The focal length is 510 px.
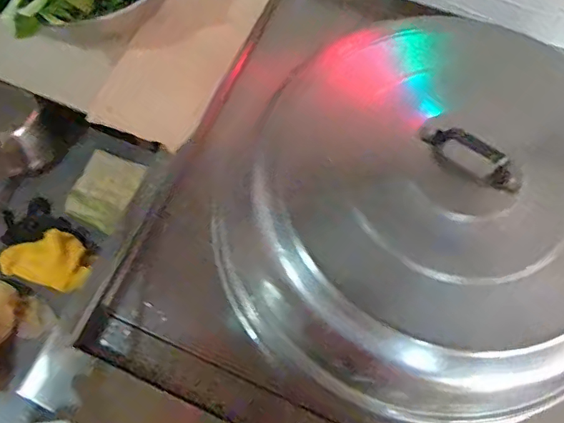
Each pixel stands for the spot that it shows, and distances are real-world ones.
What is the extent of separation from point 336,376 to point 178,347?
0.733 ft

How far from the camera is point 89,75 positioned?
0.811 meters

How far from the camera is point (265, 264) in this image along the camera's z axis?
717 millimetres

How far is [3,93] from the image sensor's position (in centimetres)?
77.2

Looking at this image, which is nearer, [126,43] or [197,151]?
[197,151]

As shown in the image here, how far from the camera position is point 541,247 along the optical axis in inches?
25.01

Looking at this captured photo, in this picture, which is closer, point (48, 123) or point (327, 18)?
point (48, 123)

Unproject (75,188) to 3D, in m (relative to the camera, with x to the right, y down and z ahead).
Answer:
(-0.346, -0.038, 0.830)

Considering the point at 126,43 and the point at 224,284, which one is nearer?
the point at 224,284

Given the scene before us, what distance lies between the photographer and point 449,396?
2.001 feet

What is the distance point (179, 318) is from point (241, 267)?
11.6cm

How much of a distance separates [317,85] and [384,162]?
14.7 cm

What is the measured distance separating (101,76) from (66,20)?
0.124 meters

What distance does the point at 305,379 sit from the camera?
2.217ft

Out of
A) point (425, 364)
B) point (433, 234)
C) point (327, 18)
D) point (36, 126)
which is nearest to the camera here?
point (425, 364)

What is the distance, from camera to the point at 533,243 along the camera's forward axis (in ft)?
2.110

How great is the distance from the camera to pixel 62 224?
815mm

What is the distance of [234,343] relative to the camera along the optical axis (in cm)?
70.5

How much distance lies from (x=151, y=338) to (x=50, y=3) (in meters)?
0.501

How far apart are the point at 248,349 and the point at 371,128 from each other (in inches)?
13.78

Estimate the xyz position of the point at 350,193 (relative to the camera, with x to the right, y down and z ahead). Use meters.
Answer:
(0.095, -0.024, 0.709)

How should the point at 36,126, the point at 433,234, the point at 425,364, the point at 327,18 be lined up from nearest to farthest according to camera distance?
the point at 425,364, the point at 433,234, the point at 36,126, the point at 327,18

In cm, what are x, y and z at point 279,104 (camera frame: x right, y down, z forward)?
(-0.3, -15.3, 72.6)
